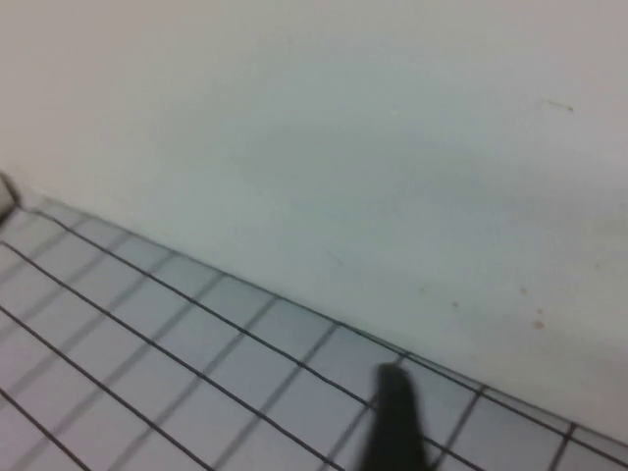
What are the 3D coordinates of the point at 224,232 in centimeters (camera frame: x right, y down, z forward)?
(-5.1, -0.7, 36.6)

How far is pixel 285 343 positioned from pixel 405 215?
0.129 metres

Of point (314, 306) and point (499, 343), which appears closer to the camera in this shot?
point (499, 343)

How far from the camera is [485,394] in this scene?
31.7cm

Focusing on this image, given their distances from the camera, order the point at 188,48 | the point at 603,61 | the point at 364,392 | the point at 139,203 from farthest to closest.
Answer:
the point at 139,203
the point at 364,392
the point at 188,48
the point at 603,61

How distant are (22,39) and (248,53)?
163 millimetres

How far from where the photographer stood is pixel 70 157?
0.406 meters

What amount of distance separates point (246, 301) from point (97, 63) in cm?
16.5

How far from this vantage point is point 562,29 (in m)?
0.170

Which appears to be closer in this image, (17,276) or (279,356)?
(279,356)

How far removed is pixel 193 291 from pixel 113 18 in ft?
0.585

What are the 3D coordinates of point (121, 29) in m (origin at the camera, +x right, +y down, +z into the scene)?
(-0.087, -0.100, 0.280)

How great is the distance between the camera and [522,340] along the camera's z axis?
277mm

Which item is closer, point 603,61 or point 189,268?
point 603,61

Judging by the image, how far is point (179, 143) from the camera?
1.068ft

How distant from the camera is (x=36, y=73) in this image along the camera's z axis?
350 millimetres

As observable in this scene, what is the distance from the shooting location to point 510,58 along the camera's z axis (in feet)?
0.609

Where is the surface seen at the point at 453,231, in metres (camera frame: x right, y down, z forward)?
(0.063, -0.005, 0.253)

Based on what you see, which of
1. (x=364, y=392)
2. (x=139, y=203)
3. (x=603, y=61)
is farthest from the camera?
(x=139, y=203)

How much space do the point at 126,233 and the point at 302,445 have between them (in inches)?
8.81

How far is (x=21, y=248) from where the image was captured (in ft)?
1.455

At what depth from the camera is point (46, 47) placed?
32.5 centimetres

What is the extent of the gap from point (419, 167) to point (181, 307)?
0.666 ft
